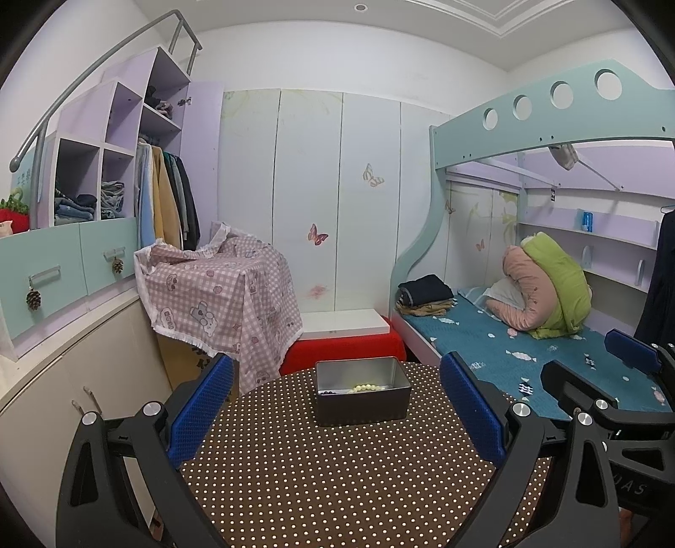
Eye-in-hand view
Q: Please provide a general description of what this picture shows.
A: The picture shows a bedroom with a pale green and lilac bunk bed, open shelving with clothes, and a polka-dot covered table holding a grey box, with black and blue gripper parts in the foreground.
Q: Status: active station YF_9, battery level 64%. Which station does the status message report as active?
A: The active station is YF_9.
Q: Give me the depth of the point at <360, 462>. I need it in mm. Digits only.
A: 292
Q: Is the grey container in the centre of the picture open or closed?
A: The grey container is open at the top.
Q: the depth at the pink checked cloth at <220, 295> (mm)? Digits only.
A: 818
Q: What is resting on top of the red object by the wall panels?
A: A flat white board-like object is resting on top of the red object.
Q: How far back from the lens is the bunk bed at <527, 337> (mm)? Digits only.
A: 1169
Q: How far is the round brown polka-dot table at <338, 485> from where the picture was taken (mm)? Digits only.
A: 254
